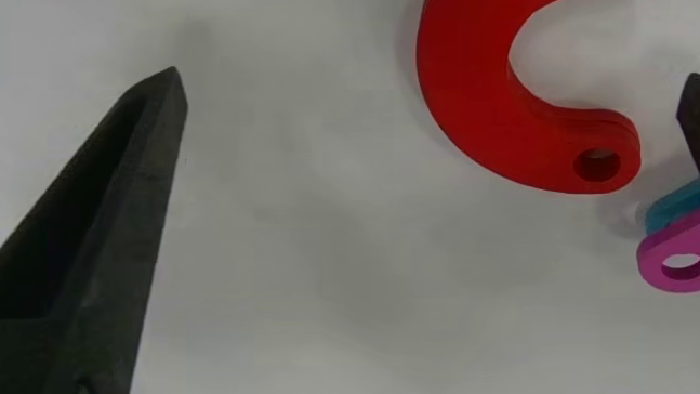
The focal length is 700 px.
### Checking: how far is the red curve located at (466,44) from my camera right now (cm)? Leave out the unit.
13.6

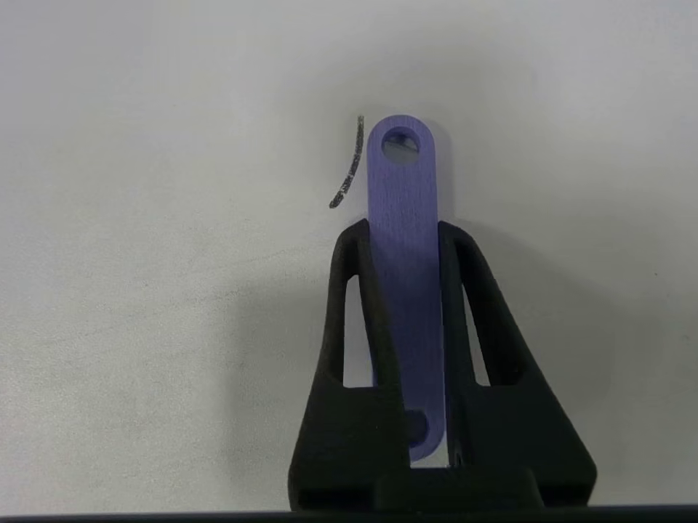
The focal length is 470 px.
### Checking: how far is the lilac strip located at (401,188) from my camera right now (cm)? Leave out the unit.
11.9

